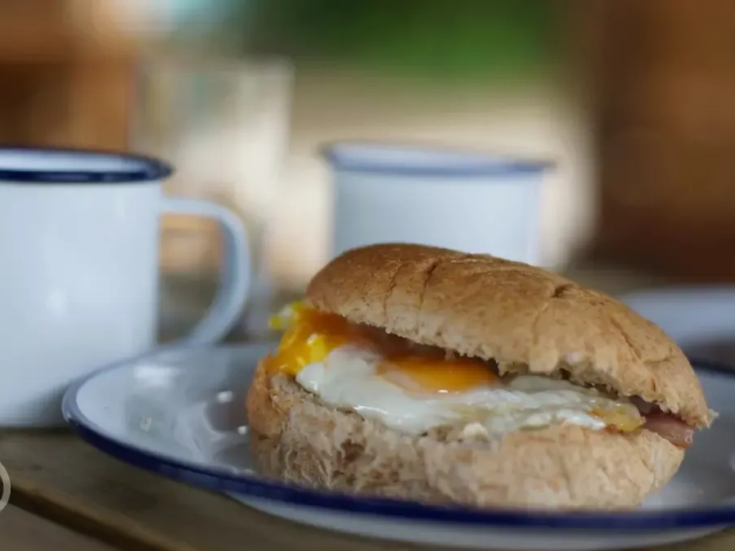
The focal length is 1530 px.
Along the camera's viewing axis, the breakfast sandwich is 15.4 in out.
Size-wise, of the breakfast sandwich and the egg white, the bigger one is the breakfast sandwich.
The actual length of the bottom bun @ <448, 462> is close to 4.1 in.
